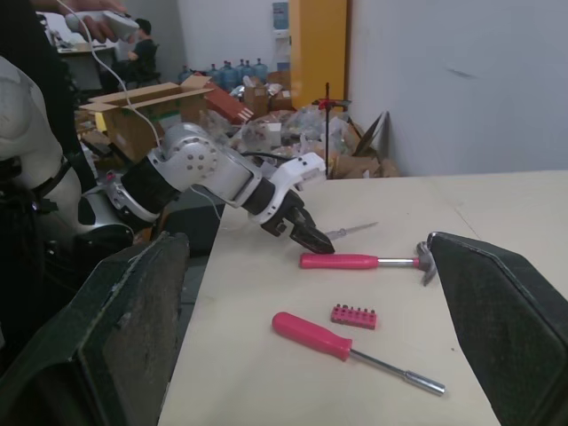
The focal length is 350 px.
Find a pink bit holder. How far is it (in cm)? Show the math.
Pixel: (346, 315)
Edges: (332, 312), (377, 320)
Span in pixels = √((377 − 332)² + (320 − 312)²) = 46 px
Actual span ≈ 4.8 cm
Depth = focal length × actual span ÷ span in pixels = 350 × 4.8 ÷ 46 = 36.5 cm
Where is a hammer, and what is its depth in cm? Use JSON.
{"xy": [422, 262], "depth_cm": 44.3}
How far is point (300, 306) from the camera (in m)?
0.40
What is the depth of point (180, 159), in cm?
37.6
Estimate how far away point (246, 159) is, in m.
0.43
